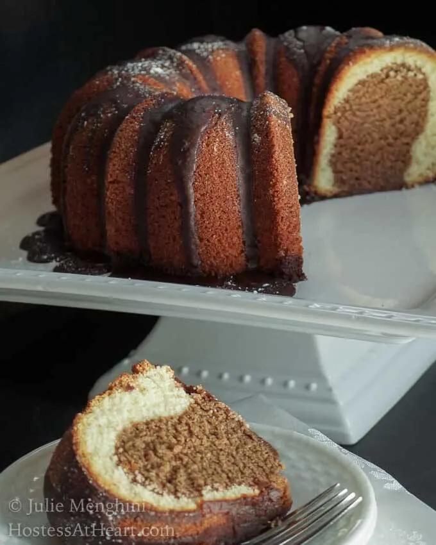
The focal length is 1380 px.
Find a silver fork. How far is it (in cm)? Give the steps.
Pixel: (309, 519)
Edge pixels: (242, 544), (360, 495)
Apparent size = sqrt((360 - 242)^2 + (544 - 495)^2) = 128 px
True size: about 5.0 cm
Depth = focal length * true size / apparent size = 1380 * 5.0 / 128 = 53.9 cm
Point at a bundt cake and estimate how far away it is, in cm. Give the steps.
Pixel: (161, 469)
Edge pixels: (52, 461), (286, 480)
Apparent size = sqrt((286 - 52)^2 + (480 - 461)^2) = 235 px
True size: about 9.2 cm
Depth = focal length * true size / apparent size = 1380 * 9.2 / 235 = 54.0 cm
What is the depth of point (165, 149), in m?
0.720
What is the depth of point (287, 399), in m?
0.688
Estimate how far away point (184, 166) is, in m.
0.709
